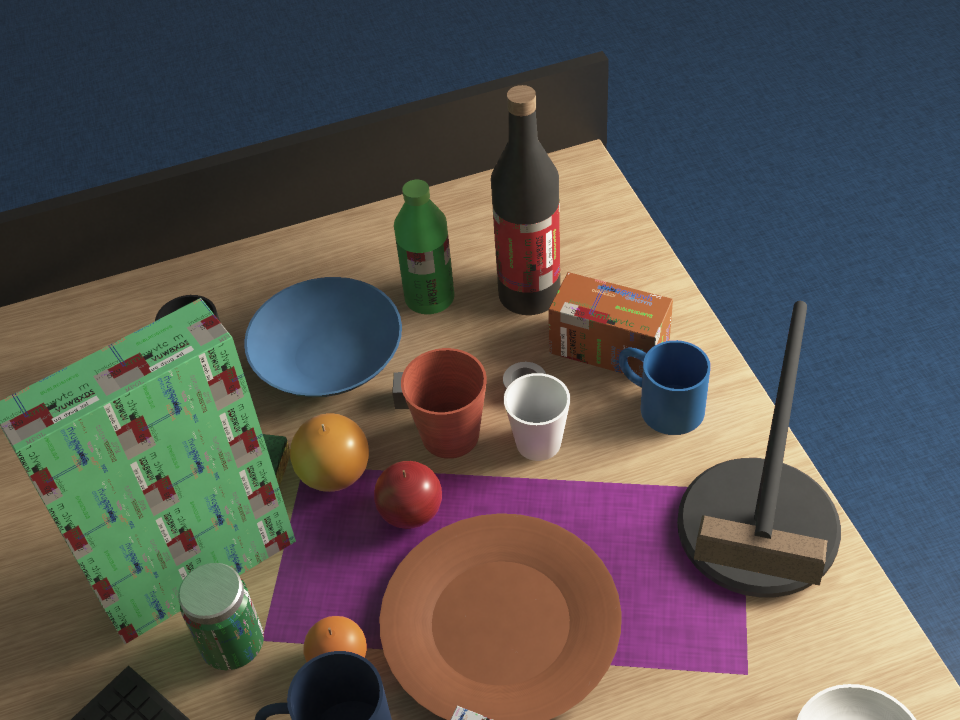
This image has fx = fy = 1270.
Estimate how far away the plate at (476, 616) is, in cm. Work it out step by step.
True span ≈ 23.8 cm
Opposite edges: (380, 616), (621, 616)
Apparent span = 621 - 380 = 241 px
Distance from the camera = focal length · true span / apparent span = 1270 · 23.8 / 241 = 125.4 cm
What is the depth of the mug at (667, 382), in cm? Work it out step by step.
True span ≈ 10.2 cm
Opposite edges: (661, 343), (677, 434)
Apparent span = √((677 - 661)² + (434 - 343)²) = 92 px
Distance from the camera = focal length · true span / apparent span = 1270 · 10.2 / 92 = 140.8 cm
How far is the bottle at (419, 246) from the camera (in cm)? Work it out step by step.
True span ≈ 5.9 cm
Opposite edges: (397, 249), (448, 244)
Apparent span = √((448 - 397)² + (249 - 244)²) = 51 px
Distance from the camera = focal length · true span / apparent span = 1270 · 5.9 / 51 = 146.9 cm
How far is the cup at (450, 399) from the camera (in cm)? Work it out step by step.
True span ≈ 11.7 cm
Opposite edges: (431, 350), (470, 449)
Apparent span = √((470 - 431)² + (449 - 350)²) = 106 px
Distance from the camera = focal length · true span / apparent span = 1270 · 11.7 / 106 = 140.2 cm
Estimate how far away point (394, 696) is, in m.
1.224
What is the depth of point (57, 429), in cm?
104.0
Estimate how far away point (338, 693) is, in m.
1.203
